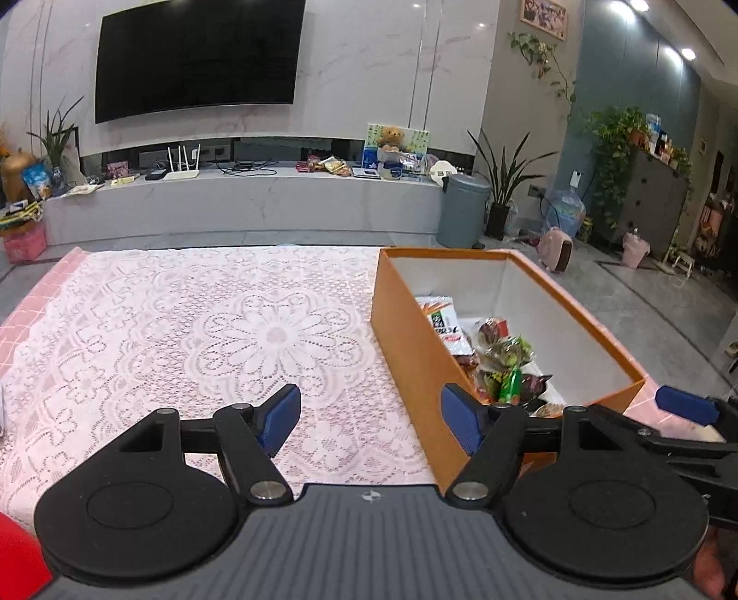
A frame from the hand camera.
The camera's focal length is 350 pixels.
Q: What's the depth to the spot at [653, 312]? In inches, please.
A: approx. 61.1 inches
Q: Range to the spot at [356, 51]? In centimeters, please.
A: approx. 153.1 centimeters
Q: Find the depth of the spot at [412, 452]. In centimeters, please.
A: approx. 32.1 centimeters
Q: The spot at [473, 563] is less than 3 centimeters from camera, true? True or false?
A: false
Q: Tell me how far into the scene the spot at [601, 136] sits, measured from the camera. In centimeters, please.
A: approx. 193.8 centimeters
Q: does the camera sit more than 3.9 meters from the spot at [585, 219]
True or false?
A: false
